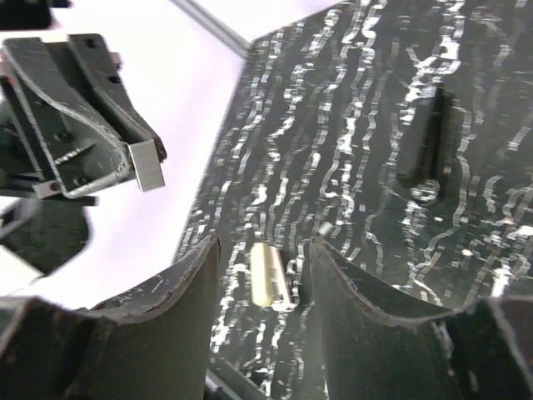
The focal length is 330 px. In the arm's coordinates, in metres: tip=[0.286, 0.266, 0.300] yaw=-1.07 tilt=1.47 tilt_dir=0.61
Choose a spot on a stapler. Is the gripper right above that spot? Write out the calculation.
Stapler: pixel (79, 125)
Going straight down, the gripper lands at: (474, 327)
Error right in the picture ≈ -0.077 m
Error up in the picture ≈ 0.078 m
Picture right, in the arm's axes = (cos(yaw), sin(yaw)) = (cos(-1.07), sin(-1.07)) = (0.480, -0.877)
Picture up, in the arm's axes = (-sin(yaw), cos(yaw)) = (0.877, 0.480)
Move = error right · picture right + error up · picture up = -0.077 · (0.480, -0.877) + 0.078 · (0.877, 0.480) = (0.031, 0.105) m
New position = tip + move = (0.286, 0.266) + (0.031, 0.105) = (0.317, 0.371) m
Distance to move = √(0.031² + 0.105²) = 0.109 m
Lined up (within 0.02 m)? 0.109 ≥ 0.02, so no
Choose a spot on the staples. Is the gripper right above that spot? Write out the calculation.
Staples: pixel (271, 273)
Going straight down, the gripper lands at: (474, 327)
Error right in the picture ≈ -0.237 m
Error up in the picture ≈ 0.106 m
Picture right, in the arm's axes = (cos(yaw), sin(yaw)) = (cos(-1.07), sin(-1.07)) = (0.480, -0.877)
Picture up, in the arm's axes = (-sin(yaw), cos(yaw)) = (0.877, 0.480)
Move = error right · picture right + error up · picture up = -0.237 · (0.480, -0.877) + 0.106 · (0.877, 0.480) = (-0.021, 0.259) m
New position = tip + move = (0.286, 0.266) + (-0.021, 0.259) = (0.265, 0.525) m
Distance to move = √((-0.021)² + 0.259²) = 0.260 m
Lined up (within 0.02 m)? 0.260 ≥ 0.02, so no
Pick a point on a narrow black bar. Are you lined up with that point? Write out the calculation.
Narrow black bar: pixel (423, 137)
Going straight down, the gripper lands at: (474, 327)
Error right in the picture ≈ 0.027 m, after correcting for the viewing angle (in raw pixels, the point is left of the landing spot)
Error up in the picture ≈ 0.185 m
Picture right, in the arm's axes = (cos(yaw), sin(yaw)) = (cos(-1.07), sin(-1.07)) = (0.480, -0.877)
Picture up, in the arm's axes = (-sin(yaw), cos(yaw)) = (0.877, 0.480)
Move = error right · picture right + error up · picture up = 0.027 · (0.480, -0.877) + 0.185 · (0.877, 0.480) = (0.175, 0.065) m
New position = tip + move = (0.286, 0.266) + (0.175, 0.065) = (0.461, 0.331) m
Distance to move = √(0.175² + 0.065²) = 0.187 m
Lined up (within 0.02 m)? 0.187 ≥ 0.02, so no
